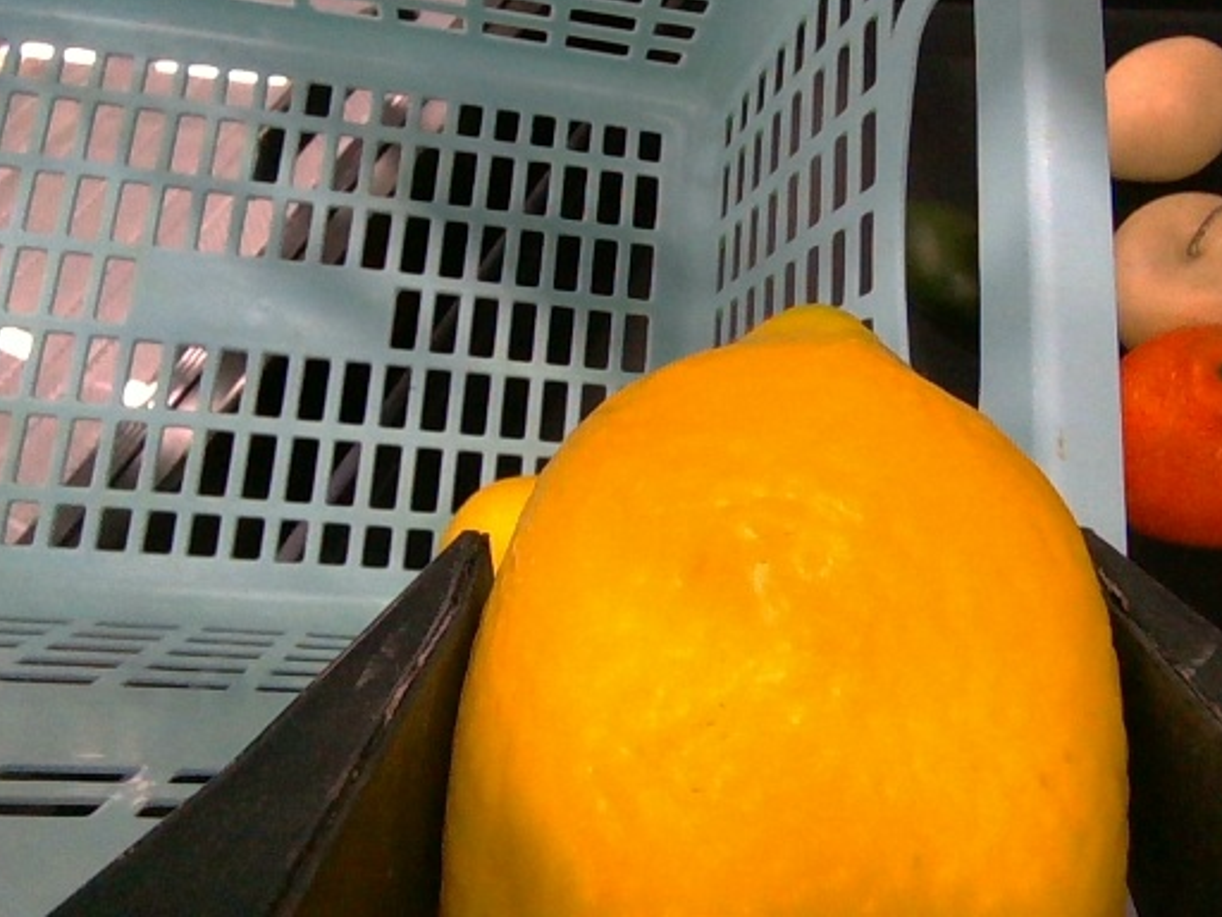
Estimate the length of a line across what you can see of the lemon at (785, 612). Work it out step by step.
Real span ≈ 5.1 cm
Edges: (485, 612), (1106, 612)
Apparent span = 1106 - 485 = 621 px
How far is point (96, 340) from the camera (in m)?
0.324
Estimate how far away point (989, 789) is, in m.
0.064
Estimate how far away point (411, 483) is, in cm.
31.7
